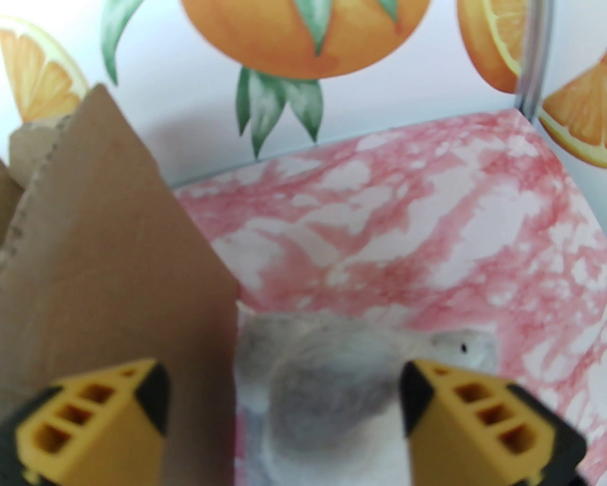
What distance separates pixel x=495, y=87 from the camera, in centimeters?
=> 34.2
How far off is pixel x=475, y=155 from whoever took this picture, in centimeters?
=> 31.9
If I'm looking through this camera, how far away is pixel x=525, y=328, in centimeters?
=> 20.5
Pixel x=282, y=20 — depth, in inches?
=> 10.6
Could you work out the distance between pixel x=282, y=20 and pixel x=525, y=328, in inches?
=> 14.9
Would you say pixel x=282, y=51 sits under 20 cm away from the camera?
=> Nope
